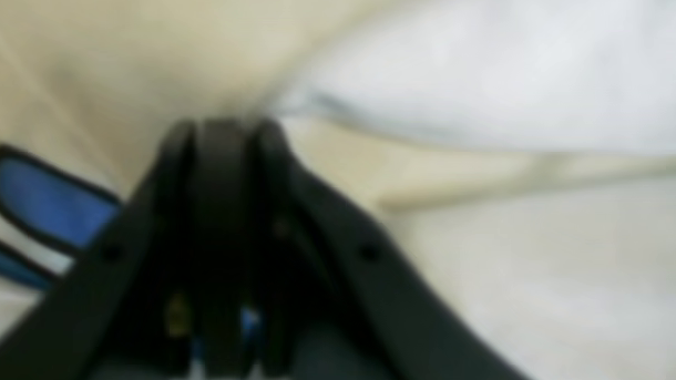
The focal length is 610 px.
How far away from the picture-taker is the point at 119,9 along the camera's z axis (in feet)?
0.461

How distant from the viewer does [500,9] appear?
14.1cm

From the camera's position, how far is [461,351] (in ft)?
0.226

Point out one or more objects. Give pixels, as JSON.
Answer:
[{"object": "cloth", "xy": [583, 262]}]

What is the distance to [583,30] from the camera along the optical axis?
143mm

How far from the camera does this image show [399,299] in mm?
77

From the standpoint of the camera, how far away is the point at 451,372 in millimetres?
65
